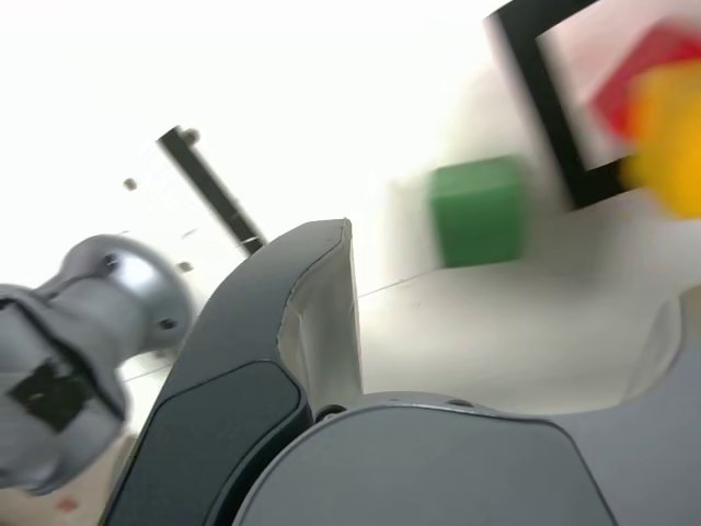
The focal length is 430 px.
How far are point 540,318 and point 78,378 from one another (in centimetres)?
28.7

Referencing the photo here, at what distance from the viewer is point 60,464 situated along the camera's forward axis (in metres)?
0.247

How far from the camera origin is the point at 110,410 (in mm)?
271

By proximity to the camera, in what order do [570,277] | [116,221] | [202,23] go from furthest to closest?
1. [116,221]
2. [570,277]
3. [202,23]

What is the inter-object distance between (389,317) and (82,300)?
0.673 ft

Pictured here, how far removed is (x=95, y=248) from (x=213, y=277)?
0.086 metres

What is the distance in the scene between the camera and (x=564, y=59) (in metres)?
0.189

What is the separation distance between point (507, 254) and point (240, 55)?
0.555 feet

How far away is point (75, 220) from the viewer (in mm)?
310

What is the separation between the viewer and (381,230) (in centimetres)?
25.6

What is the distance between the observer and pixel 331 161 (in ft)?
0.788

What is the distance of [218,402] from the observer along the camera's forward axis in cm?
6.8

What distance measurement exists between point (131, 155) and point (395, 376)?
0.236 metres

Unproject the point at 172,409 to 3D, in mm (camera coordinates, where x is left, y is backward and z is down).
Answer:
(28, -68, 23)

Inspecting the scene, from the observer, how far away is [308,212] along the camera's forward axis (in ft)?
0.856

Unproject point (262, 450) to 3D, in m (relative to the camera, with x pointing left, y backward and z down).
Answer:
(0.012, -0.061, 0.027)

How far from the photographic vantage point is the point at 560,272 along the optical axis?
24.4 centimetres

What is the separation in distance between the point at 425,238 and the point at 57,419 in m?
0.238

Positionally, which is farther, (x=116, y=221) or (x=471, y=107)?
(x=116, y=221)

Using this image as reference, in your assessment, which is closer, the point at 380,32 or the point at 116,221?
the point at 380,32

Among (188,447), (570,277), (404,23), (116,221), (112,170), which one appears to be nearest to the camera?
(188,447)

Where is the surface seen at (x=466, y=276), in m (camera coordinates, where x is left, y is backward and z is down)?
(-0.072, -0.260, 0.008)
